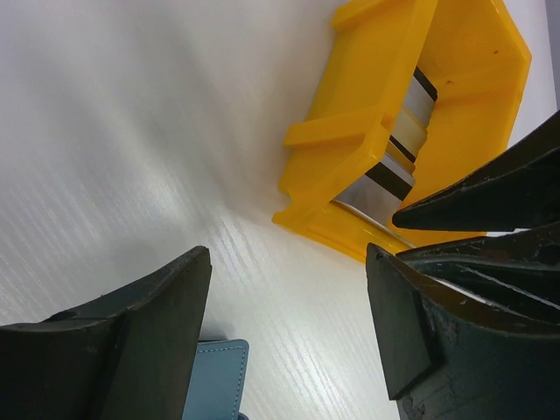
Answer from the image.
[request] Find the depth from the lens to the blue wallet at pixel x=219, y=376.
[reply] 0.18 meters
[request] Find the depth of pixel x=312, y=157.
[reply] 0.19 meters
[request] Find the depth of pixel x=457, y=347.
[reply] 0.07 meters
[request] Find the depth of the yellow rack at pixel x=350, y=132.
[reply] 0.16 meters
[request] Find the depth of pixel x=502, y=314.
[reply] 0.08 meters
